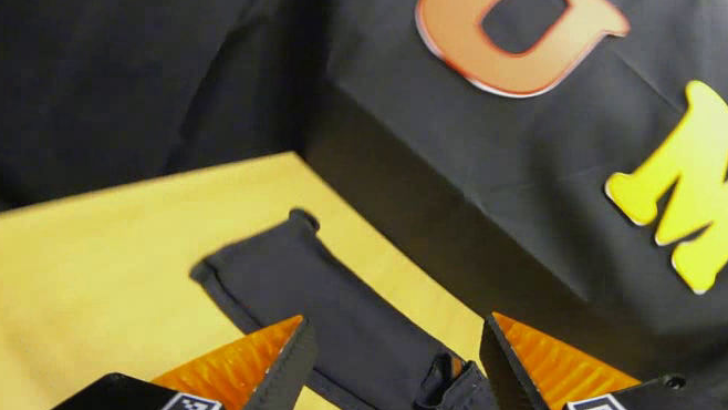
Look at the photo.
<question>Along the viewing direction, how far away is point (512, 21) in centimeters?</question>
<answer>43.1 cm.</answer>
<question>Depth reading at point (262, 238) in centimeters?</question>
<answer>43.4 cm.</answer>
<question>Estimate how far from the lens point (415, 388) is. (in centimeters)</question>
<answer>37.7 cm.</answer>
